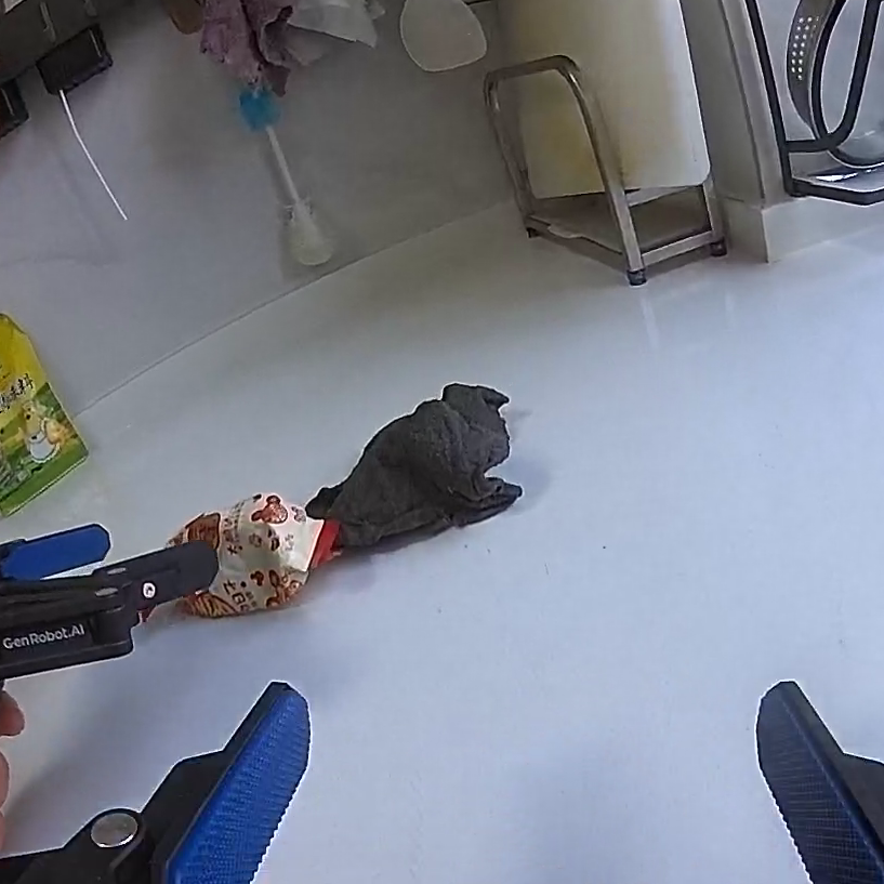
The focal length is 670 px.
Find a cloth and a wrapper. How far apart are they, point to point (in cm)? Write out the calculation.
Cloth: pixel (433, 473), depth: about 26.9 cm
Wrapper: pixel (254, 559), depth: about 26.8 cm
Difference across the image: about 8.6 cm
Depth difference = 26.9 - 26.8 = 0.1 cm
Straight-line distance = sqrt(difference across the image^2 + depth difference^2) = sqrt(8.6^2 + 0.1^2) = 8.6 cm
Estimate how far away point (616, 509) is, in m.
0.266
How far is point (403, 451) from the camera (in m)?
0.268
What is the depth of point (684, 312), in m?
0.385
